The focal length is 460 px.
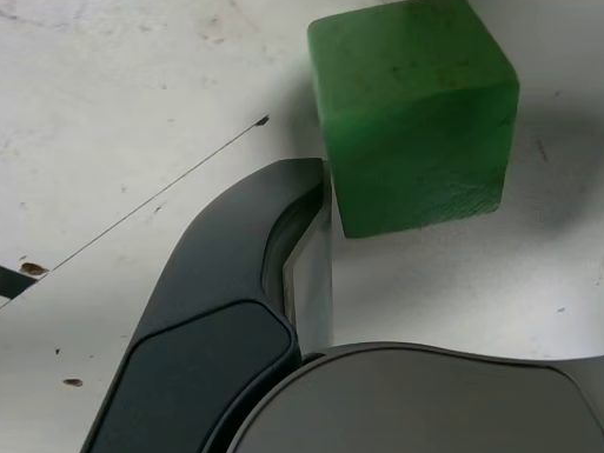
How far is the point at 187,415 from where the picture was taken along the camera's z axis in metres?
0.062

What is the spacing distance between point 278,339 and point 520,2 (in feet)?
0.344

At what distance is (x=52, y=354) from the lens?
0.743ft

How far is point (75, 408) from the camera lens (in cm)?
27.8

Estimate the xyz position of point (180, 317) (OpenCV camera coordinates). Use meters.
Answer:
(-0.020, 0.015, 0.075)

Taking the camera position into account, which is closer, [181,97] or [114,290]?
[181,97]

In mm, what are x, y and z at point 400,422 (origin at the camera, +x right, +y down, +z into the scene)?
(12, 24, 55)

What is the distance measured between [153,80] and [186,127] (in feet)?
0.055

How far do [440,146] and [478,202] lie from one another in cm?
2.0

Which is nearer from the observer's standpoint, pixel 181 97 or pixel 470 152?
pixel 470 152

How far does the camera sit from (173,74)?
121mm

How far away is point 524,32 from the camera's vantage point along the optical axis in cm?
12.0

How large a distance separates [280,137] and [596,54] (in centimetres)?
9.4

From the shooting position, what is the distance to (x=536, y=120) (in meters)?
0.144

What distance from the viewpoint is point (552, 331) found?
0.260 metres

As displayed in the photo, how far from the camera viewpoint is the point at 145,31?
112 mm

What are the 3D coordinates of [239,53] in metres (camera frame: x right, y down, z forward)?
(-0.016, -0.045, 0.119)

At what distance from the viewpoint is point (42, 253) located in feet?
0.558

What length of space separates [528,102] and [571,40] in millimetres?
21

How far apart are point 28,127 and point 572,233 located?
8.02 inches

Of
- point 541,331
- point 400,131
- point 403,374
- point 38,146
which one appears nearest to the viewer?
point 403,374

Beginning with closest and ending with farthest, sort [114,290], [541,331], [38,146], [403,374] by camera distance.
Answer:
[403,374] → [38,146] → [114,290] → [541,331]

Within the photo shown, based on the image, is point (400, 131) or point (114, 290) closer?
point (400, 131)
